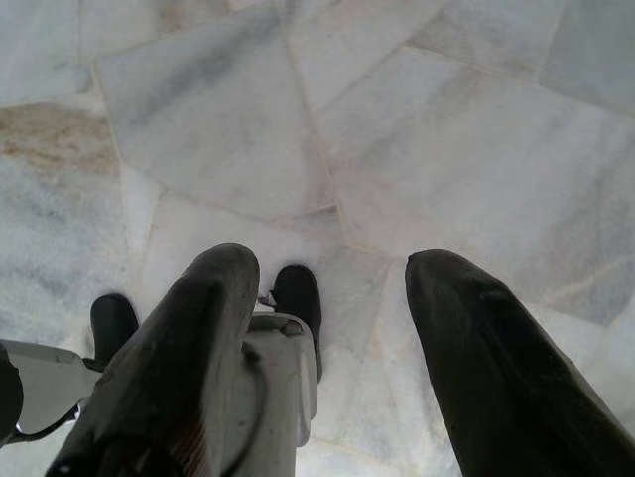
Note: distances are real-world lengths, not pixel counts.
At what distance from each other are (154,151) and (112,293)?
24.3cm

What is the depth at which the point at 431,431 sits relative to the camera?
2.118 feet

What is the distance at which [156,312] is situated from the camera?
77 millimetres

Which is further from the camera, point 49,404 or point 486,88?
point 486,88

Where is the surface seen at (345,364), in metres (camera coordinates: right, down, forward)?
(0.049, 0.212, 0.650)

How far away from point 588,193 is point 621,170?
63 millimetres

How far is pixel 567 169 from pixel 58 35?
0.86 metres

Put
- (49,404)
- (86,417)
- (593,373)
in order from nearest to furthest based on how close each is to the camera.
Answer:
(86,417) < (49,404) < (593,373)

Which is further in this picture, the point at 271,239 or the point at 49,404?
the point at 271,239

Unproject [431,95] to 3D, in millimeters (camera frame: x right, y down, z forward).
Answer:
(187, -221, 646)

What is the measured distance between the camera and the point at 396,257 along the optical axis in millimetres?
646

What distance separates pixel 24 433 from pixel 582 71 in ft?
2.81

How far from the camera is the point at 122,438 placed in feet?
0.22

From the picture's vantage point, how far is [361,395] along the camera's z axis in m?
0.65

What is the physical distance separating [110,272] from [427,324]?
67.7cm

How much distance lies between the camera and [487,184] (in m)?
0.64

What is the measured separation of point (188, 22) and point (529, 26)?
55.2cm

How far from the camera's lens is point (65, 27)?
2.166ft

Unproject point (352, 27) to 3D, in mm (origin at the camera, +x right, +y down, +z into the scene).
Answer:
(61, -333, 649)

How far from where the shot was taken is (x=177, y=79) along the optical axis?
0.66 metres

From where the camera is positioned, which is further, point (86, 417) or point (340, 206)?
point (340, 206)

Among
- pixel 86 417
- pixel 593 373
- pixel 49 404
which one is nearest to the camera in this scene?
pixel 86 417

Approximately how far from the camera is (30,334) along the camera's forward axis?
26.19 inches
